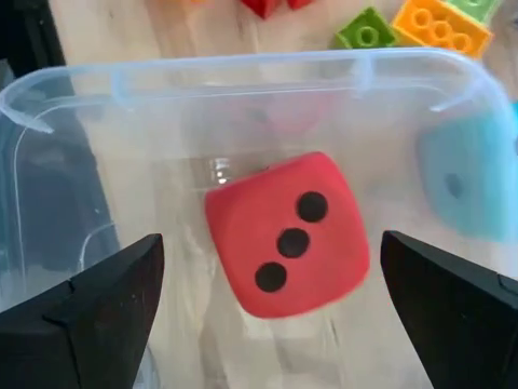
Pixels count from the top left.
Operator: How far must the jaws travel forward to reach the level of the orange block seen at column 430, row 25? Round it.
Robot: 17 cm
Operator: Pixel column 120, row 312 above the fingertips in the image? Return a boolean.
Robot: false
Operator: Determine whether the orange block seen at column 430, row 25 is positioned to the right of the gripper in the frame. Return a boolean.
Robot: true
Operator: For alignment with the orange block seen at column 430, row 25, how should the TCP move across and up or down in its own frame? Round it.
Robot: 12 cm to the right, 8 cm up
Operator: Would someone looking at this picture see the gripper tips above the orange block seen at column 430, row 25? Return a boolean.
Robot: false
